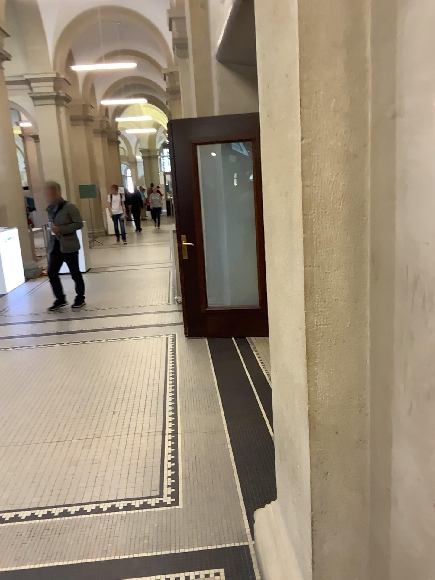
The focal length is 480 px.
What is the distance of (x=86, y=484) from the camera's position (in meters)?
2.60

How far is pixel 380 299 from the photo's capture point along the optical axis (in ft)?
3.90

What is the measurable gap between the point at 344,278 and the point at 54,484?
83.7 inches

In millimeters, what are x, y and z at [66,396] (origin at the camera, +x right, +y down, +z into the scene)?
(-1184, 839, 3744)

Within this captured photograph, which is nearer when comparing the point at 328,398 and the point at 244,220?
the point at 328,398

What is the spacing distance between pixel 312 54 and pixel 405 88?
0.90 feet

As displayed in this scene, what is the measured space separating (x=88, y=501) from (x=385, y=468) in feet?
5.74

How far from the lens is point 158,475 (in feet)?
8.70

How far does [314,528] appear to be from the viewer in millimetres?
1411

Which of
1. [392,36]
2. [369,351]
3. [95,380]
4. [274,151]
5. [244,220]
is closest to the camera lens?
[392,36]

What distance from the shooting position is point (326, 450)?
136cm

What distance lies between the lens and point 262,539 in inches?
76.4

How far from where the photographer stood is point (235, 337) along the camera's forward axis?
494 cm

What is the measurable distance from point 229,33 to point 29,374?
328 centimetres

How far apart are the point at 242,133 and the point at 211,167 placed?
0.54m

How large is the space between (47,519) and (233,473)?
3.15ft

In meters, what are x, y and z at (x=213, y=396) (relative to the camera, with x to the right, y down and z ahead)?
(-0.04, 0.80, 3.59)

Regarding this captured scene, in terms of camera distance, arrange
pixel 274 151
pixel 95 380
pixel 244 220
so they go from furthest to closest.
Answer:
pixel 244 220, pixel 95 380, pixel 274 151

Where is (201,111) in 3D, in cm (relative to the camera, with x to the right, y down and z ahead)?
(-17, -178, 485)

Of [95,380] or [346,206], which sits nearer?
[346,206]

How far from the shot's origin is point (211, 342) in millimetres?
4844

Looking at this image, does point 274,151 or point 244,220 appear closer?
point 274,151

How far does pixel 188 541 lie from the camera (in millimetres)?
2164
